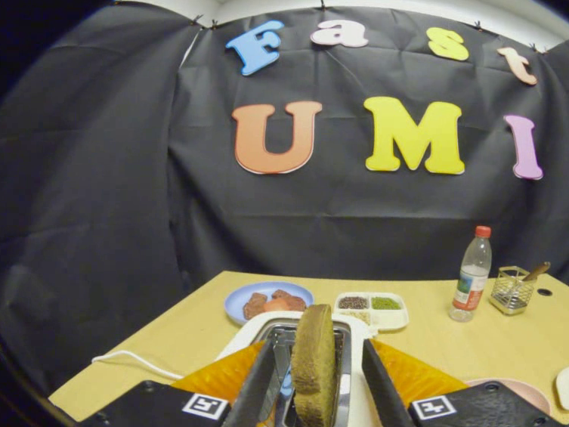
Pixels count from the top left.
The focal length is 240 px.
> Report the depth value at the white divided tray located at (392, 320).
0.413 m
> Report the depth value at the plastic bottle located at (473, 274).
0.359 m
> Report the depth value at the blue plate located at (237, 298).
0.556 m
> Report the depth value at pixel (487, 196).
0.640 m
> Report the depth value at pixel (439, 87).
0.658 m
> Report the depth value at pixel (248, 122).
0.838 m
